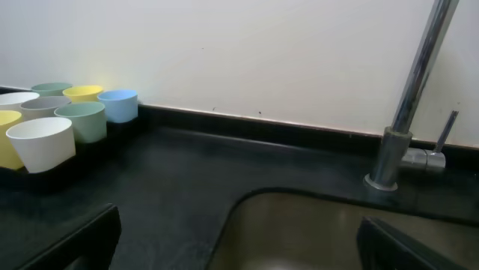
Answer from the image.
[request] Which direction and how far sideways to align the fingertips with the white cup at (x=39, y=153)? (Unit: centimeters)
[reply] Left 29.8 centimeters.
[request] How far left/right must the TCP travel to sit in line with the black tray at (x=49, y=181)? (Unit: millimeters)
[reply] Left 288 millimeters.
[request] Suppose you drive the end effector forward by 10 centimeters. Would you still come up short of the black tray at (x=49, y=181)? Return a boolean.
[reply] True
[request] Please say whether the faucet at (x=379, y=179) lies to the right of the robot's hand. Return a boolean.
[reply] True
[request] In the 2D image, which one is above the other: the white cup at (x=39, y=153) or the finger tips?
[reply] The white cup at (x=39, y=153).
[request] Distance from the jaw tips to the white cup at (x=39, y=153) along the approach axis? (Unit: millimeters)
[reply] Approximately 188 millimeters.
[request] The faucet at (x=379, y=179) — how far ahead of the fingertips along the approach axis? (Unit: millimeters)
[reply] Approximately 245 millimeters.
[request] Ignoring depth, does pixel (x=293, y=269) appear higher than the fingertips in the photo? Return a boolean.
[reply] False.
